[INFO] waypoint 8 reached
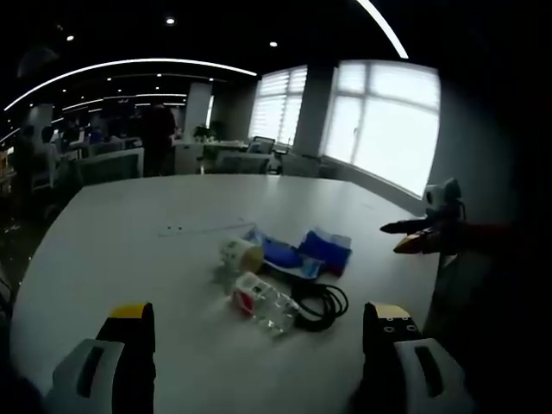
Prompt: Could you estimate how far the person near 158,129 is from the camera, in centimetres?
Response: 191.8 cm

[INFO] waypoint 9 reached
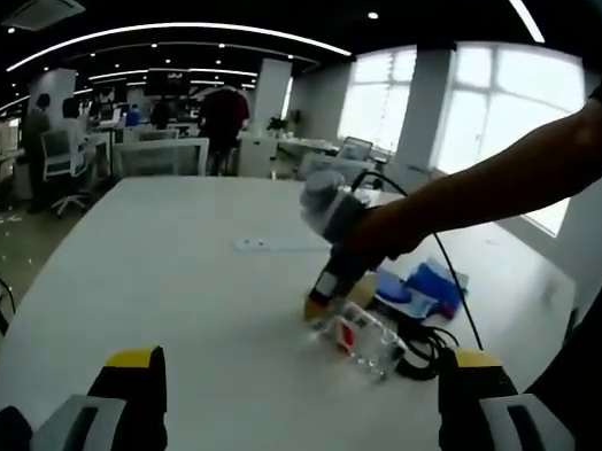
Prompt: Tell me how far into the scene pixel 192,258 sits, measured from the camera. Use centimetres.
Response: 45.2 cm

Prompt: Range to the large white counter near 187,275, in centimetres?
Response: 40.3 cm

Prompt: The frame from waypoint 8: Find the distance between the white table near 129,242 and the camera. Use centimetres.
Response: 37.2 cm

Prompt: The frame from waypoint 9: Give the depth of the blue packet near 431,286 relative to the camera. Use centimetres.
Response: 43.9 cm

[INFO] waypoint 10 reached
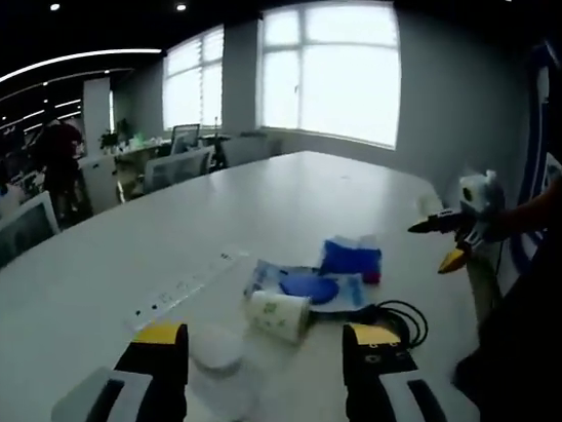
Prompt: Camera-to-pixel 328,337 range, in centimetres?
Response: 29.3 cm

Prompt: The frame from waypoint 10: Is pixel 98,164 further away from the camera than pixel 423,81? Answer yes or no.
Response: Yes

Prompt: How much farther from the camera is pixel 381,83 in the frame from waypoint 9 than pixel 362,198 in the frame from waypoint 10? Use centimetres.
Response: 248.5 cm

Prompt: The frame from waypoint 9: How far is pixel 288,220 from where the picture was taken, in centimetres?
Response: 66.9 cm

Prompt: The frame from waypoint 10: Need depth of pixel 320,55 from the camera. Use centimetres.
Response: 198.0 cm

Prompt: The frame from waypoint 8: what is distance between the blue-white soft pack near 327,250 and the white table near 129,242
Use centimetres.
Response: 51.7 cm

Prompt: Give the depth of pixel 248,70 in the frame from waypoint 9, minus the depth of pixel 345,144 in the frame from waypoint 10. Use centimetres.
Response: 272.0 cm

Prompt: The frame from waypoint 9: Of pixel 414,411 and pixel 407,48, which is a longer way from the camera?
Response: Pixel 407,48

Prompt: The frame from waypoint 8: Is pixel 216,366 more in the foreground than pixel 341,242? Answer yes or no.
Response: Yes

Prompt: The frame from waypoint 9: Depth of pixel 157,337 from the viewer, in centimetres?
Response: 27.1 cm

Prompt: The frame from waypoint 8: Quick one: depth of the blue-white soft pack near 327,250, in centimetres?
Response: 45.0 cm

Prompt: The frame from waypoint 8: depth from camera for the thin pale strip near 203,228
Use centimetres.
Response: 49.2 cm

